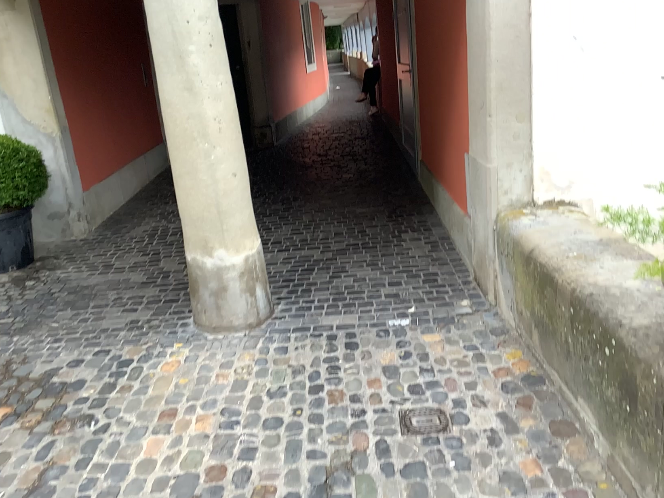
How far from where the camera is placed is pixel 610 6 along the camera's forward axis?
3013 mm

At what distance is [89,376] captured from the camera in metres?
3.31

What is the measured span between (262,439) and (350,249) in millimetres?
2387

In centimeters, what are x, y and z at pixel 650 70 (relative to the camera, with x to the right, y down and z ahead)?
(154, -86, 310)

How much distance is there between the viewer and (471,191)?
11.9ft

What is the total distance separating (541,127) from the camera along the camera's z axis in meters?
3.19

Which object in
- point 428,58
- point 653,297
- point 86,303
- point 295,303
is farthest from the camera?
point 428,58

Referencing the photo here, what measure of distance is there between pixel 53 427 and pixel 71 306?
1.54m

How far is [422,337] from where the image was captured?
3.43 meters

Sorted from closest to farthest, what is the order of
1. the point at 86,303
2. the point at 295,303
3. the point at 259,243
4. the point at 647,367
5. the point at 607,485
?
the point at 647,367
the point at 607,485
the point at 259,243
the point at 295,303
the point at 86,303

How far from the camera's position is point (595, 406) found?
2191 millimetres

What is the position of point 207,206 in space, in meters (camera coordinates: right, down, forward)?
(-0.64, -0.22, 3.30)

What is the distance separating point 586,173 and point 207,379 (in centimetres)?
216

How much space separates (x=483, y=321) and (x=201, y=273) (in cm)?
155

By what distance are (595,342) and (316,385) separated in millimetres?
1346

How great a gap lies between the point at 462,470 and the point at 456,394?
52 centimetres

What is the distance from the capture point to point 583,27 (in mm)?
3044

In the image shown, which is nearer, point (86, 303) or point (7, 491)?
point (7, 491)

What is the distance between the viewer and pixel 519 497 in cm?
221

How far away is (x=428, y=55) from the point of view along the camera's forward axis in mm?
4944

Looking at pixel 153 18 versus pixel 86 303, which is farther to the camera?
pixel 86 303

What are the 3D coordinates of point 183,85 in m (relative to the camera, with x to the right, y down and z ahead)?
(-0.72, -0.79, 3.13)

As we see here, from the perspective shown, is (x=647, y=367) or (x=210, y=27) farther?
(x=210, y=27)
